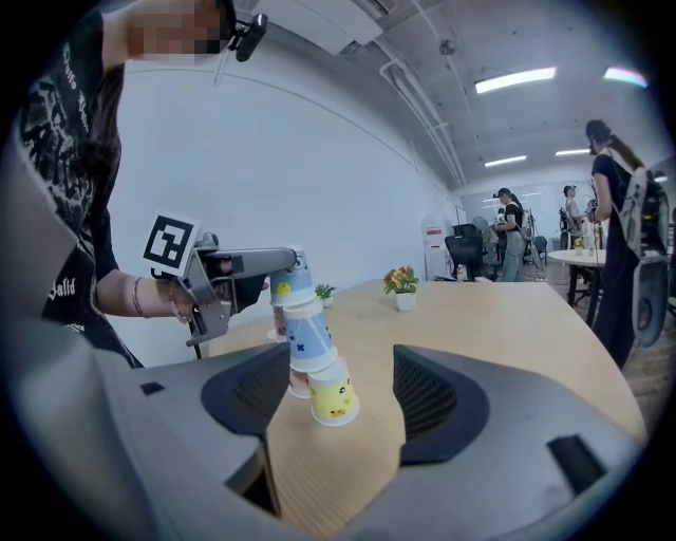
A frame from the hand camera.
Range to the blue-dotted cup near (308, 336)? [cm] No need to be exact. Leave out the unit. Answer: 19
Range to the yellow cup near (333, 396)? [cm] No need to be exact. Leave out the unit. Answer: 17
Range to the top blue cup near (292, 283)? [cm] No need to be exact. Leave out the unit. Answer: 21
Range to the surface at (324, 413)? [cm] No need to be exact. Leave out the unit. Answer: 17
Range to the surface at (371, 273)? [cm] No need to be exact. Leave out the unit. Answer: 121
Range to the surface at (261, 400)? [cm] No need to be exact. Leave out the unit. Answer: 6
